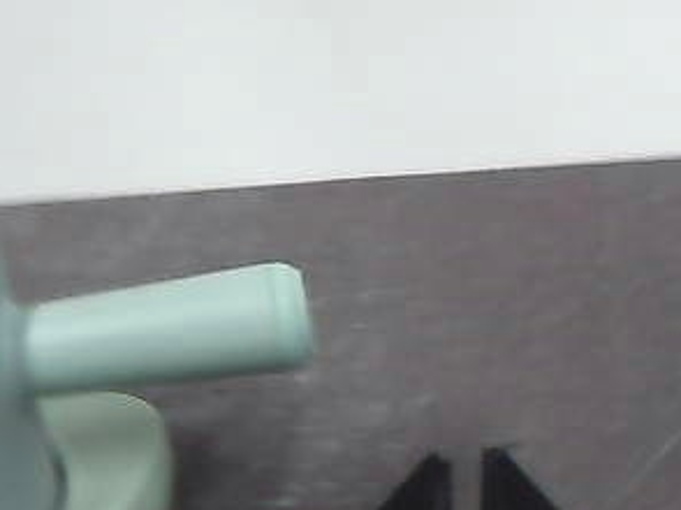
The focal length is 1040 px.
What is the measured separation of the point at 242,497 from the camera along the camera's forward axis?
418mm

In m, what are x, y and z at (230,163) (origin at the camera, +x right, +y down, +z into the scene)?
(-0.079, -0.067, 0.772)

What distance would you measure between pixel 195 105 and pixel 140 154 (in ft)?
0.19

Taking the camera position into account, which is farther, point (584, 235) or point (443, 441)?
point (584, 235)

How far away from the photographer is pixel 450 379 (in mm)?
474

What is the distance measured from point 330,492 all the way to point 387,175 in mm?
377

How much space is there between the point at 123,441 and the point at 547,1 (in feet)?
1.46

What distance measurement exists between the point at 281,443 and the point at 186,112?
1.224ft

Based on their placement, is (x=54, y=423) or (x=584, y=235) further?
(x=584, y=235)

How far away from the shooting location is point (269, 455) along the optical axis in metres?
0.44

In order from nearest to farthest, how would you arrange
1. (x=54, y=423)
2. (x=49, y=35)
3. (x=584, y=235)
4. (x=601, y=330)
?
1. (x=54, y=423)
2. (x=601, y=330)
3. (x=584, y=235)
4. (x=49, y=35)

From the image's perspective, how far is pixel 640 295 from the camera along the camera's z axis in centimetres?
52.0

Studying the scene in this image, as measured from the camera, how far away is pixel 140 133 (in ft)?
2.54

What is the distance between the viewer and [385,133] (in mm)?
740

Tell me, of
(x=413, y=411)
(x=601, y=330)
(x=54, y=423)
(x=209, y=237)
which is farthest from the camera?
(x=209, y=237)

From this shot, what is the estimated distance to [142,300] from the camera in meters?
0.31

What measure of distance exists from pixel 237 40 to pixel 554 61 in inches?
8.63

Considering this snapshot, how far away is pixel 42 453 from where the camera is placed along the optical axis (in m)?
0.33

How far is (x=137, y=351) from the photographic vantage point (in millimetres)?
299

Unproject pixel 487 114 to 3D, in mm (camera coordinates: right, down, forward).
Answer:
(102, -98, 720)

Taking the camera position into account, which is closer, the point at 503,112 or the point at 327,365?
the point at 327,365

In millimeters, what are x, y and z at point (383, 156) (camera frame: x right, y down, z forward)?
(31, -71, 747)

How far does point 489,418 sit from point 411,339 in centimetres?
8.7
